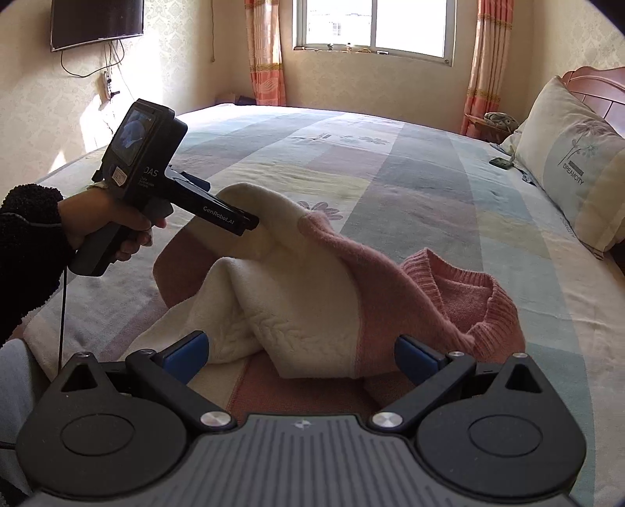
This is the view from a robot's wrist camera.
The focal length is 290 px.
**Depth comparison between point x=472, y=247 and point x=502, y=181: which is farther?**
Point x=502, y=181

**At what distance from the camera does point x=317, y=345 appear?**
Approximately 0.222 m

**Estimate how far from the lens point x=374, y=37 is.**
Approximately 1.889 m

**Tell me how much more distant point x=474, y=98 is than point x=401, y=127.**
Approximately 0.490 m

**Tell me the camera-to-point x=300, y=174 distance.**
Approximately 0.647 m

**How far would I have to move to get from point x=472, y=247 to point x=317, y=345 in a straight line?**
Approximately 0.367 m

